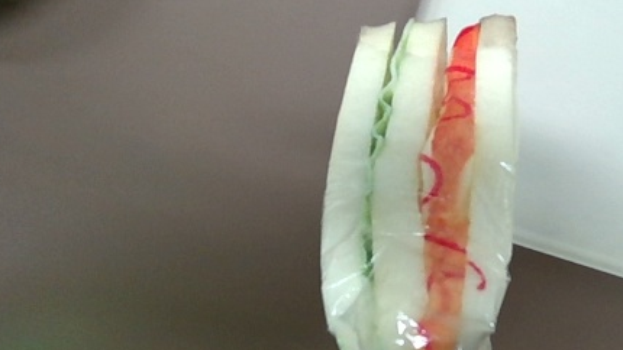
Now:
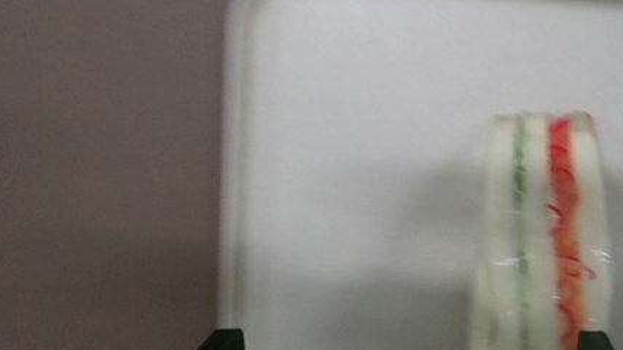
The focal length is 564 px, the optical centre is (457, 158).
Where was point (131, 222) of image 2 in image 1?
[334, 28]
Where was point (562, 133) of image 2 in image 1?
moved
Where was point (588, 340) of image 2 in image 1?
on the gripper
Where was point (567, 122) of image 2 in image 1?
moved
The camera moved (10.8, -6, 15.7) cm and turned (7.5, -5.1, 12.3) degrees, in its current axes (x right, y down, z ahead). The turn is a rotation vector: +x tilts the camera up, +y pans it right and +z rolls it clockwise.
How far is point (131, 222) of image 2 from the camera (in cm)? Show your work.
In image 1: (334, 28)
Lens distortion: small
Without the rotation = (334, 28) rotated by (-7.5, 5.1, -12.3) degrees = (371, 128)
Parallax in x = 371 - 131 = 240 px
Pixels from centre = 371 - 457 = -86 px
Depth = (focal length · move right - pixels from centre · move ahead) / parallax = (564 · 10.8 - (-86) · 15.7) / 240 = (6091.2 - (-1350.2)) / 240 = 7441.4 / 240 = 31.0 cm
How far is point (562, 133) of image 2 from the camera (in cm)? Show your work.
In image 1: it moved, so can't triangulate
Depth by eye ≈ 26.2 cm
